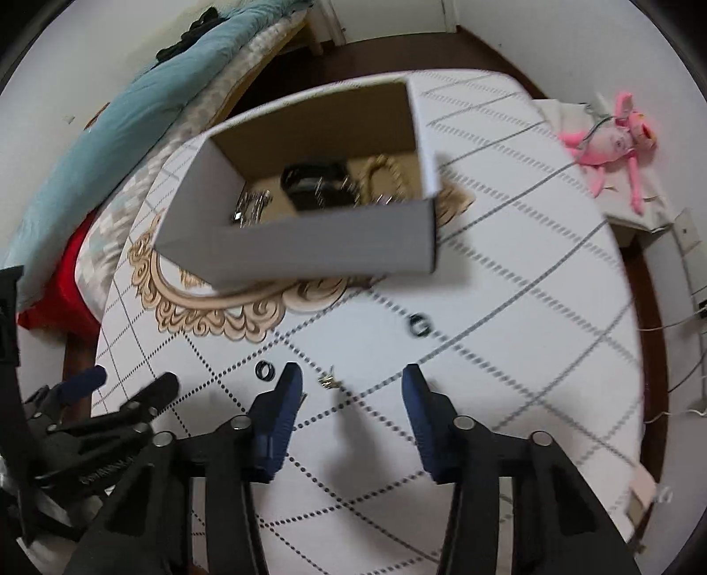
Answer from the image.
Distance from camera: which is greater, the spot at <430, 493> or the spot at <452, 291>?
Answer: Looks like the spot at <452, 291>.
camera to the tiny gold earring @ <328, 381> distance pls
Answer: The tiny gold earring @ <328, 381> sits about 6.1 in away.
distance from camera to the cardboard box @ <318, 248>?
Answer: It's 5.5 in away.
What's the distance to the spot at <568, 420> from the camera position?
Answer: 4.2 in or so.
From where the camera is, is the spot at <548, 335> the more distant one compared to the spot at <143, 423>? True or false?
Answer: true
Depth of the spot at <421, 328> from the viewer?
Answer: I'd say 5.9 in.
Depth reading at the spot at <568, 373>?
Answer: Around 4.6 in.
